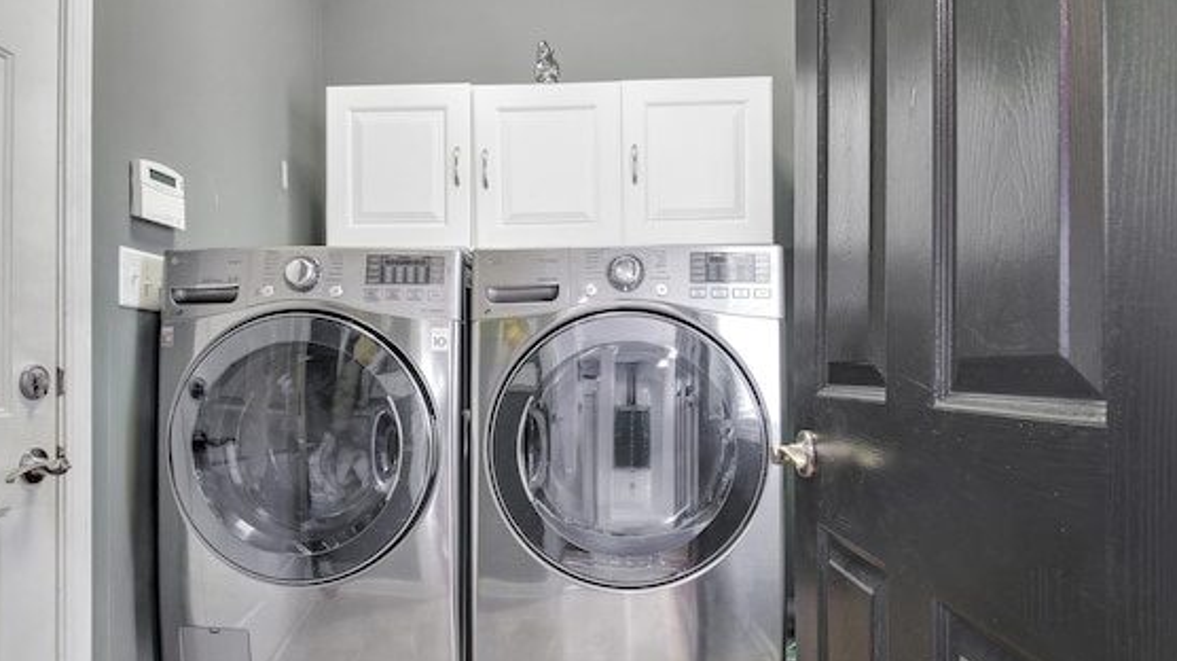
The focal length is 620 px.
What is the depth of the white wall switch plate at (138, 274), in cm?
137.8
